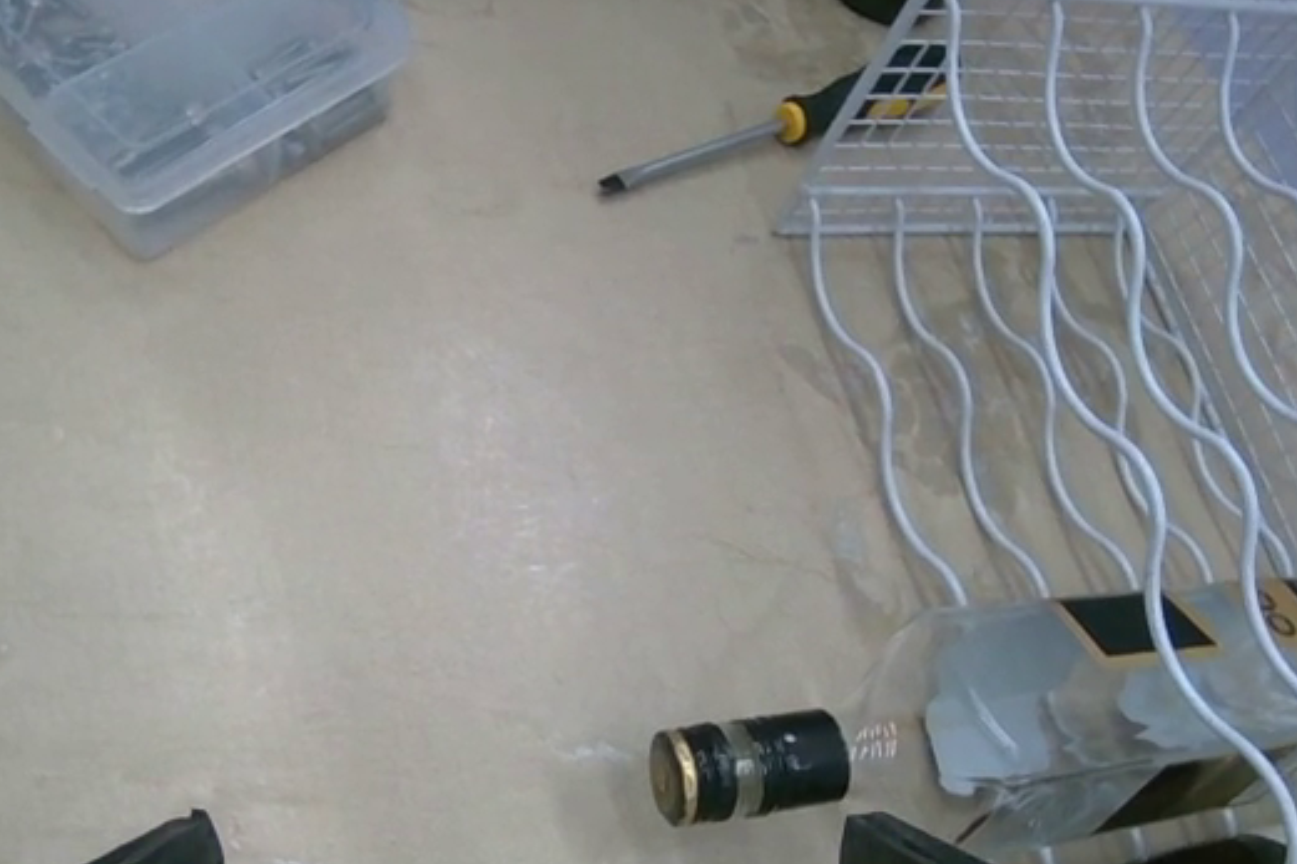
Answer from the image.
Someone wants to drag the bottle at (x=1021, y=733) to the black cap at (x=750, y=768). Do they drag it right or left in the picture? Left
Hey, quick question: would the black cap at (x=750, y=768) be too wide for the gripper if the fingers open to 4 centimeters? Nope
